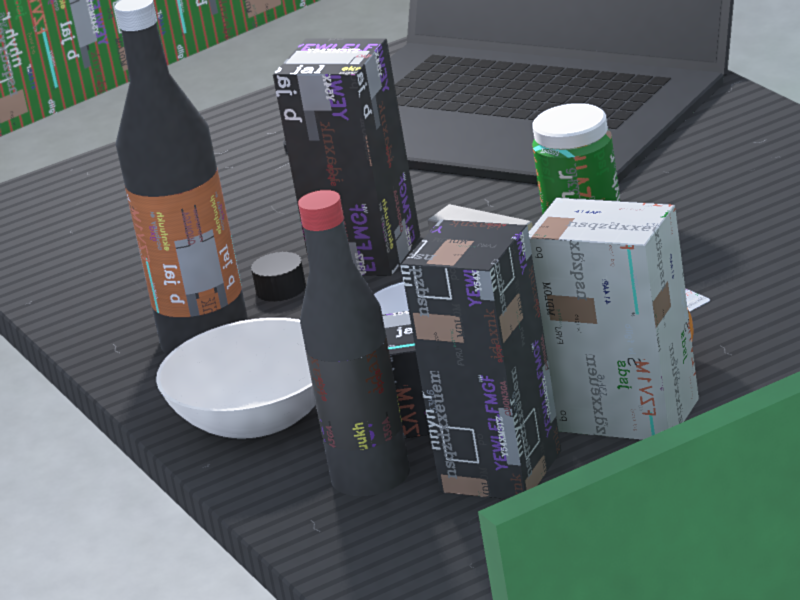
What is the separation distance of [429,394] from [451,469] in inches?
2.50

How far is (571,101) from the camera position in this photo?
2.64 metres

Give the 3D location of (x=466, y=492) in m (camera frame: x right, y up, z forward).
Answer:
(0.049, -0.141, 2.080)

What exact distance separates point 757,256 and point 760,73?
261.0cm

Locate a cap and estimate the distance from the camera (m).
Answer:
(278, 276), 2.392 m

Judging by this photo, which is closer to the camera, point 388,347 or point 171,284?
point 388,347

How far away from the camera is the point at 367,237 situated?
239.9 cm

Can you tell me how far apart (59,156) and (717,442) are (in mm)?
3505

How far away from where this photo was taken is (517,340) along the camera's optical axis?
2.03 meters

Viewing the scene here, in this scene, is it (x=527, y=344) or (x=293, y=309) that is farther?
(x=293, y=309)

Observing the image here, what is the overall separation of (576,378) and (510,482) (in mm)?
103

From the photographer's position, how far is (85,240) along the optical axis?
2.57 meters

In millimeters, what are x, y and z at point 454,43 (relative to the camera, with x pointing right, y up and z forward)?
(54, 253, 2799)

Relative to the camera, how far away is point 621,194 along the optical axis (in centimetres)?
248.0

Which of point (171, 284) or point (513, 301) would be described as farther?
point (171, 284)

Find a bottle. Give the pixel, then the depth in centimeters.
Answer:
[173, 192], 226.3 centimeters

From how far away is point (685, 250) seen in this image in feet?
7.77

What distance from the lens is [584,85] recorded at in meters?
2.67

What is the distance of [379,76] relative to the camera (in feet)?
7.78
